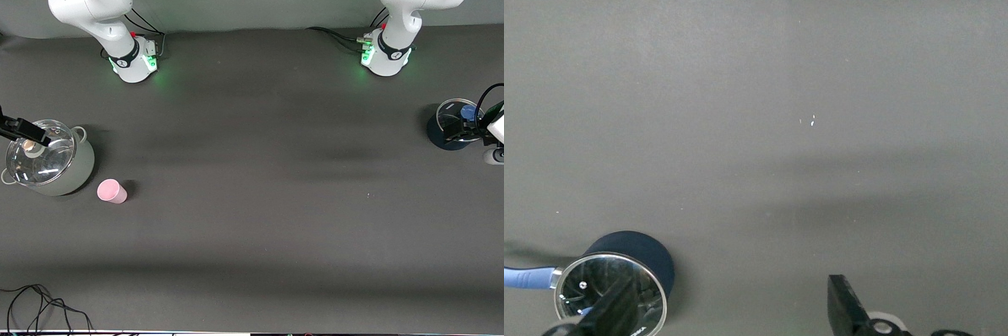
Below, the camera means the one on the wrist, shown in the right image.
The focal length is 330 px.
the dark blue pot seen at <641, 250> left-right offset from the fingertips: left by 0.171 m
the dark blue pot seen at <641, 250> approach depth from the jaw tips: 0.354 m
